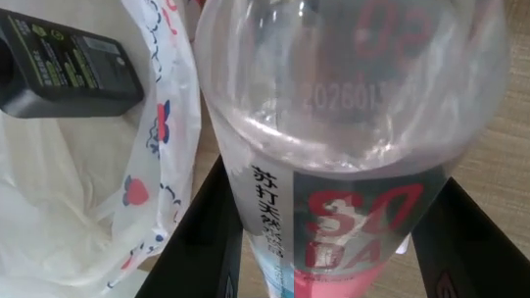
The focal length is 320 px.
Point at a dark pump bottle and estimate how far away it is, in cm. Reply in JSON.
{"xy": [57, 71], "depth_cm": 21.0}
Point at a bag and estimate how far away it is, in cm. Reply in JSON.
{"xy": [85, 177], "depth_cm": 30.8}
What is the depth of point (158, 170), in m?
0.28
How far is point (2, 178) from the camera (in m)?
0.26
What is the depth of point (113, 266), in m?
0.24
